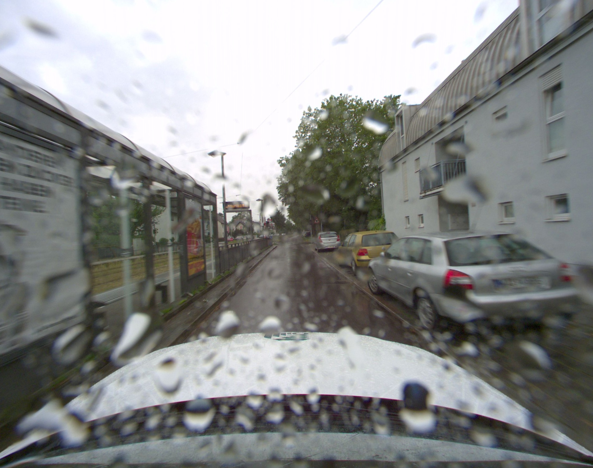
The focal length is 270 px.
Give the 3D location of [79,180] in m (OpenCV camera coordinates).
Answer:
(-2.34, -0.56, 2.78)

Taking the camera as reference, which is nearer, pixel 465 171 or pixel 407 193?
pixel 465 171

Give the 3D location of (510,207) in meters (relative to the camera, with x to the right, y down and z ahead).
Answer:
(6.76, -0.83, 8.98)

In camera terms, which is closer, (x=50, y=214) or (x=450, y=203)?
(x=450, y=203)

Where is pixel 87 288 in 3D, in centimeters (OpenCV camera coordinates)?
(-229, 59, 284)

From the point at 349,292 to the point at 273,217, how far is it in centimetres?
4717

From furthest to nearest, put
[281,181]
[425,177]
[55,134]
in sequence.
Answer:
[281,181]
[425,177]
[55,134]

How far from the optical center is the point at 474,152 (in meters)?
10.2

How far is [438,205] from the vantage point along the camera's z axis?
42.0ft

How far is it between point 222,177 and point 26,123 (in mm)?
8171

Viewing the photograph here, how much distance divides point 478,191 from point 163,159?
10.4 metres

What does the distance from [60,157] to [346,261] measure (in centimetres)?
900

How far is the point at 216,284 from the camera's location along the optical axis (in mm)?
7568

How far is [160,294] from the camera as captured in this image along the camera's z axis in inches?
181

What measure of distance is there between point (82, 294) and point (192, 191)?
3837 mm

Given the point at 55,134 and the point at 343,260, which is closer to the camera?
the point at 55,134

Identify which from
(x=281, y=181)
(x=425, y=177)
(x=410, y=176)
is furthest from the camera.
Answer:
(x=281, y=181)

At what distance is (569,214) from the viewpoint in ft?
22.9

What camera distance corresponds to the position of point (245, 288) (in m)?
7.65

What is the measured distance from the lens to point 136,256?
3898mm

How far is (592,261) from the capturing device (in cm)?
654

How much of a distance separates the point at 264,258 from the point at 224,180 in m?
7.06

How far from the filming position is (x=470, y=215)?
10622 mm
